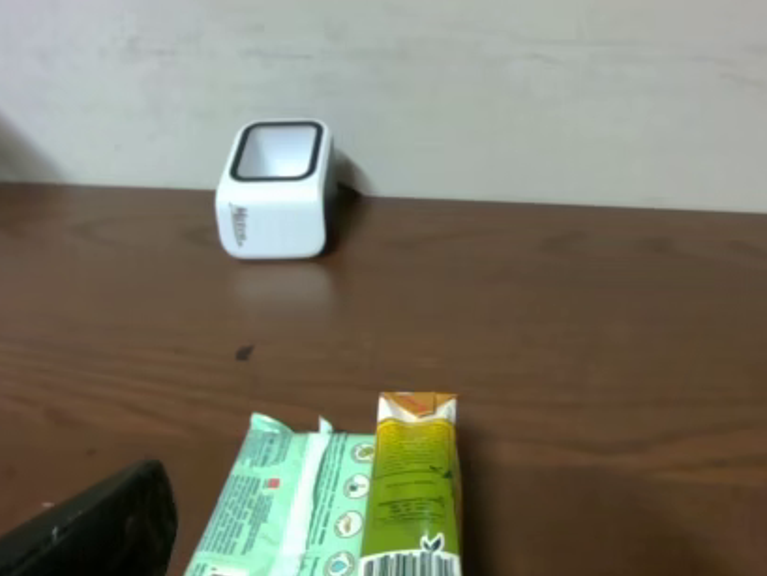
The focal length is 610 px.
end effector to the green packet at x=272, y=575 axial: 9.9 centimeters
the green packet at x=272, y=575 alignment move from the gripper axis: 7.9 centimeters to the left, 13.5 centimeters down
